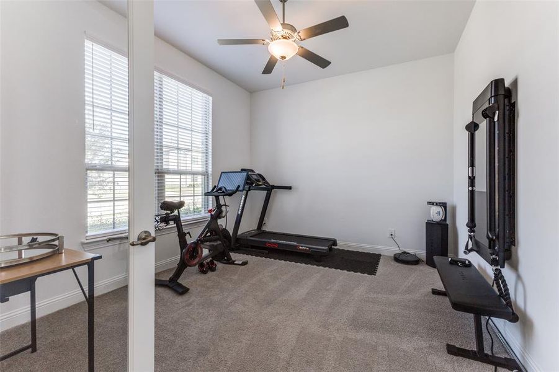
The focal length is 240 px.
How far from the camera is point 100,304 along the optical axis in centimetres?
127

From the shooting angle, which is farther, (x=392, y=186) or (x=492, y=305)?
(x=392, y=186)

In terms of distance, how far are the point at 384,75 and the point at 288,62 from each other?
1581mm

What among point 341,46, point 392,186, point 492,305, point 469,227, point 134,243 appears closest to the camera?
point 134,243

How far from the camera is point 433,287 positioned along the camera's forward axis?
2.62 m

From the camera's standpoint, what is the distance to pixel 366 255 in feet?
12.4

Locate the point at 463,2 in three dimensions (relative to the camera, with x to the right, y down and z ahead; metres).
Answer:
(1.90, -1.90, 2.44)

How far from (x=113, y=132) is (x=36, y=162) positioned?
492 millimetres

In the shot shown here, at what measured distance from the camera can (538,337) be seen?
1.35 m

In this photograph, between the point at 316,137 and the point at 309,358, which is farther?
the point at 316,137

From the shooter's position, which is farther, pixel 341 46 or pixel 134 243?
pixel 341 46

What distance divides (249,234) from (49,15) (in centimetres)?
351

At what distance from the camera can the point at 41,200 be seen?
1232 millimetres

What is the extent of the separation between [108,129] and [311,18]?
2.50 meters

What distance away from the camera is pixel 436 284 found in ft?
8.93

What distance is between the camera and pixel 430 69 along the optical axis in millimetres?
3562

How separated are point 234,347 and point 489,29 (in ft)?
11.2

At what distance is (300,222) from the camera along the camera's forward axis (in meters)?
4.55

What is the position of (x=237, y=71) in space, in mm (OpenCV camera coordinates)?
(-722, -1958, 4055)

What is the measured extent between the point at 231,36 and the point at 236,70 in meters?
0.96

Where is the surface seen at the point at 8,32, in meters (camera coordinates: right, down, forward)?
(-1.33, -0.76, 1.17)

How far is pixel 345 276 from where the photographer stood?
2982mm

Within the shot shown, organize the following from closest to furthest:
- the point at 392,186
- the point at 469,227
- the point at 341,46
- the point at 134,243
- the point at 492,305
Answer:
the point at 134,243 < the point at 492,305 < the point at 469,227 < the point at 341,46 < the point at 392,186
